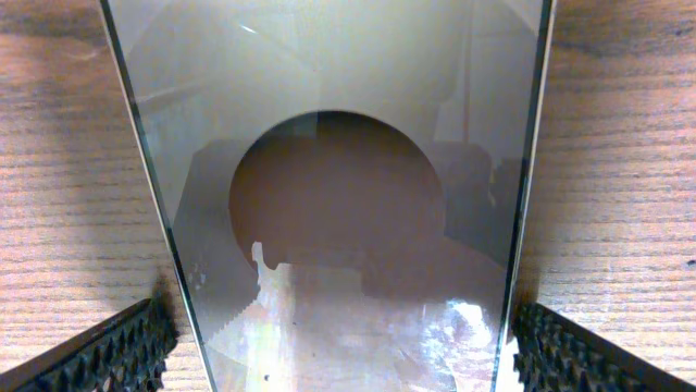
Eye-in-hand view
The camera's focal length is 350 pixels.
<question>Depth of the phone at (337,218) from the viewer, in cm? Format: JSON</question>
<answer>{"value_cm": 8.2}</answer>
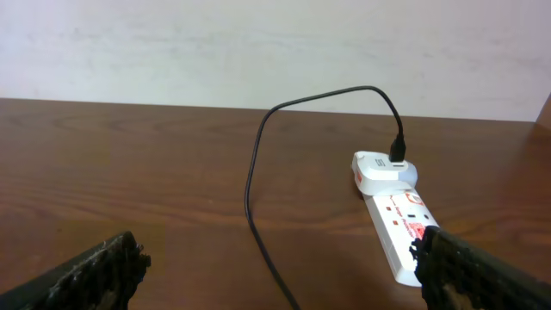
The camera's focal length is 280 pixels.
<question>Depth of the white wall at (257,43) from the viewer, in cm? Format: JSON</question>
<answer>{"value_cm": 54.0}</answer>
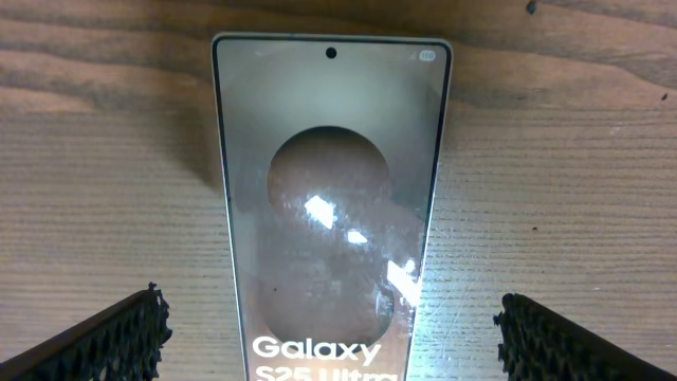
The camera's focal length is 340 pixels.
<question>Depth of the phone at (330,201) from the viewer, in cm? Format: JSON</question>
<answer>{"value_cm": 12.8}</answer>
